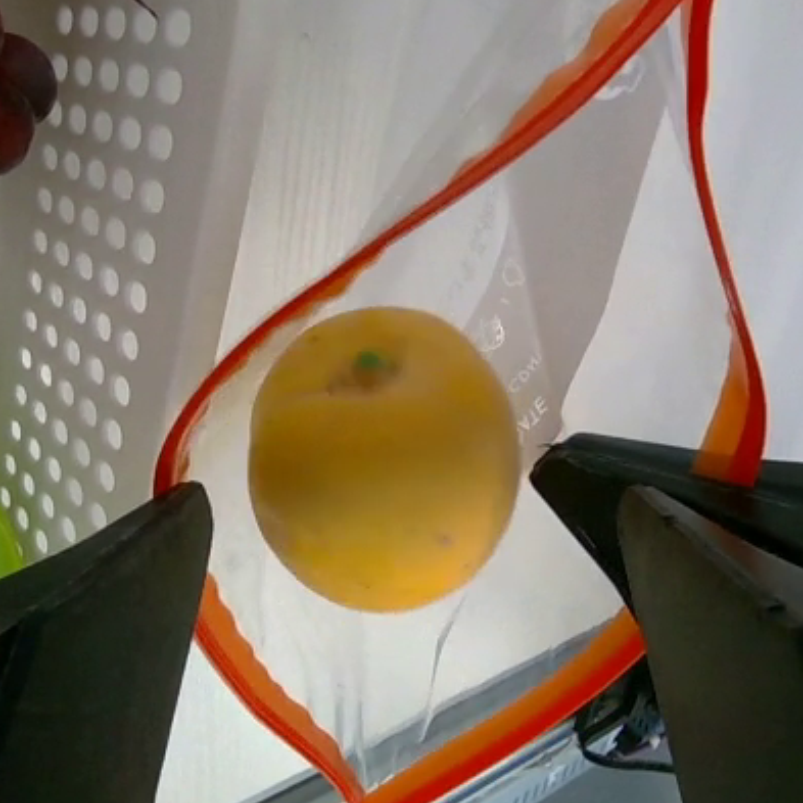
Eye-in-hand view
Q: lateral offset of the white perforated basket seen at (x=101, y=209) from the end effector's fingertips. I need it in millimeters. Number only. Positive means right.
Answer:
-76
Q: lateral offset of the round yellow fruit seen at (x=385, y=454) from the end effector's fingertips. I need it in millimeters. Number only. Use signs: + is right.
Answer:
-6
How far away from the viewer does the round yellow fruit seen at (x=385, y=454) sit? I need it in millimeters. Number only.
Answer:
146
